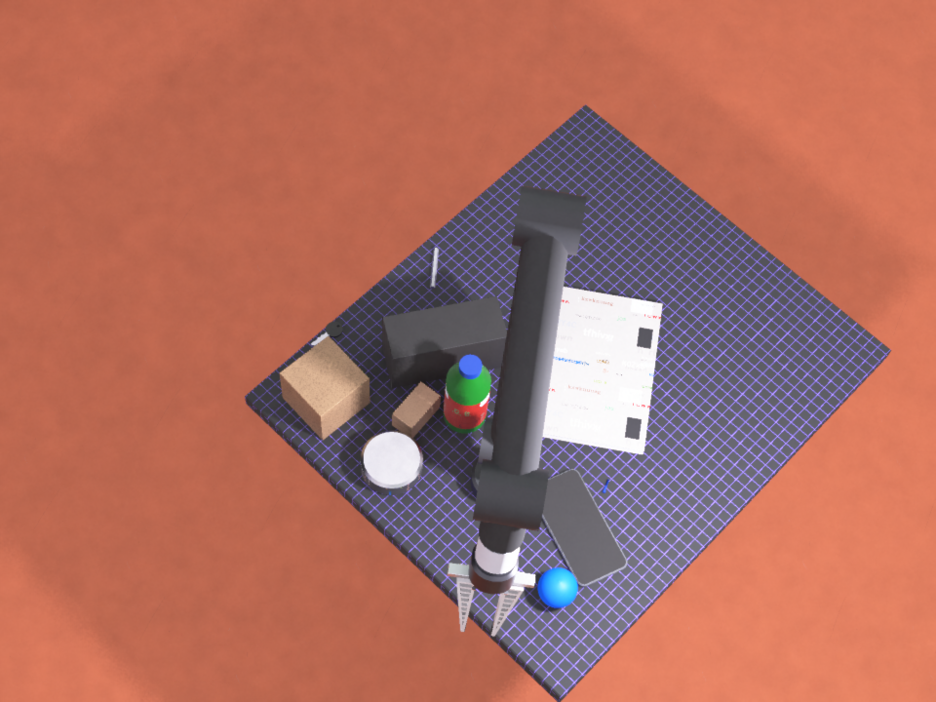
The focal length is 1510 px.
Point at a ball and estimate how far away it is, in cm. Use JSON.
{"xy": [558, 587], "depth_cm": 197.0}
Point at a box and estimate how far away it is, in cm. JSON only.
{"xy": [442, 339], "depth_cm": 207.2}
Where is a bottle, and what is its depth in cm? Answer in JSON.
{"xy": [466, 395], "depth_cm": 201.3}
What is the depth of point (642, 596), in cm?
202.5
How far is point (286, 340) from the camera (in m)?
3.050
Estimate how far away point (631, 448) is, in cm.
210.7
